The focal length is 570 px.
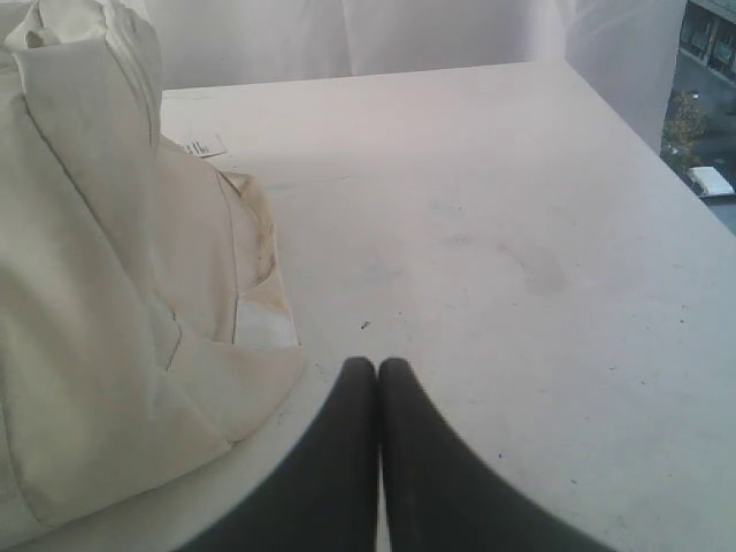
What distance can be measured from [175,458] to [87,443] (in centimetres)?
4.4

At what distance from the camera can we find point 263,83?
29.05 inches

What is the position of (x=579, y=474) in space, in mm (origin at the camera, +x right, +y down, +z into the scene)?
(99, 104, 266)

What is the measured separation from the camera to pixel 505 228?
1.410ft

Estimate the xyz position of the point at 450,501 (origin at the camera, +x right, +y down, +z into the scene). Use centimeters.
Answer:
(1.0, 3.0, 6.7)

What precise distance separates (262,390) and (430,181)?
0.259m

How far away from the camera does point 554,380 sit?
1.021ft

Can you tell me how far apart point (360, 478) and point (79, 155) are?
0.187 m

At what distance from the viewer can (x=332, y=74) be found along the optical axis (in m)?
0.735

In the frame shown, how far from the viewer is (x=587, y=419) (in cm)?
29.1

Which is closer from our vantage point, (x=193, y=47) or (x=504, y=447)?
(x=504, y=447)

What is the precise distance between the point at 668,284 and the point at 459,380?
163 mm

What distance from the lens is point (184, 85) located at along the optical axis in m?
0.732

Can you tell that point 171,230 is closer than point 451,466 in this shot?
No

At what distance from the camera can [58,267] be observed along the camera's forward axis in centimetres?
20.7

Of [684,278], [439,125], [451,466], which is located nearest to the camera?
[451,466]

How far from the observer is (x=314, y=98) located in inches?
25.89
